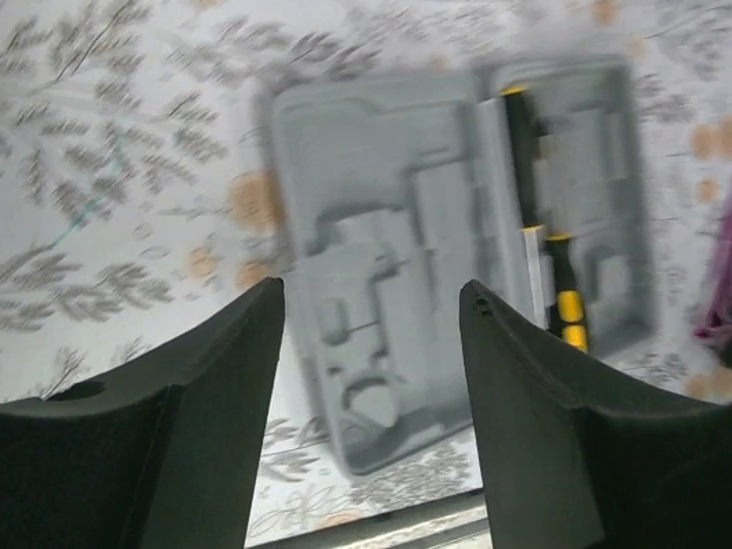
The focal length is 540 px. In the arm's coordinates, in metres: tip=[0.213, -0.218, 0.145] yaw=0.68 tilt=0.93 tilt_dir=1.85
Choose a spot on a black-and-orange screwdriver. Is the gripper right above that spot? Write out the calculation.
Black-and-orange screwdriver: at (523, 163)
Where the gripper would land: (248, 251)
Gap right in the image ≈ 0.152 m
Gap up in the image ≈ 0.048 m
Image right, in the arm's axes = (cos(yaw), sin(yaw)) = (cos(0.68), sin(0.68)) = (0.778, 0.629)
Image up, in the arm's axes = (-sin(yaw), cos(yaw)) = (-0.629, 0.778)
Move = gap right × image right + gap up × image up = 0.152 × (0.778, 0.629) + 0.048 × (-0.629, 0.778) = (0.088, 0.133) m
New position = tip + move = (0.213, -0.218) + (0.088, 0.133) = (0.301, -0.085) m
Distance to move = √(0.088² + 0.133²) = 0.159 m
Lined up (within 0.02 m)? 0.159 ≥ 0.02, so no
